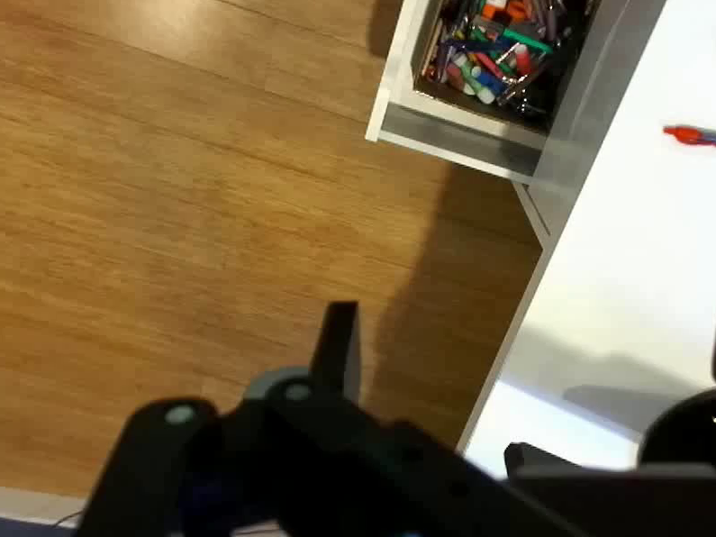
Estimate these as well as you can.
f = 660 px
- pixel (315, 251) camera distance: 1.432 m
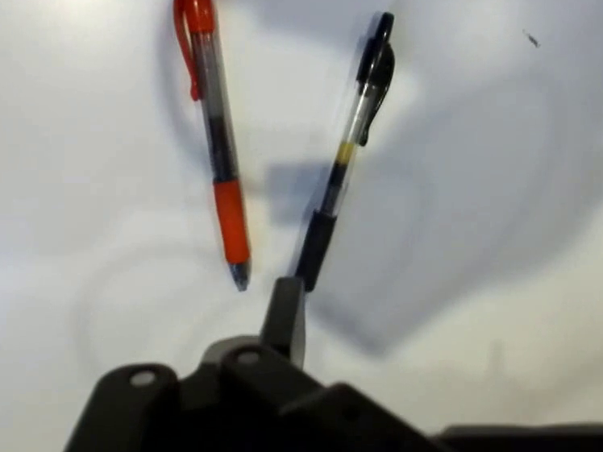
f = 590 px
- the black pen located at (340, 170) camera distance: 0.257 m
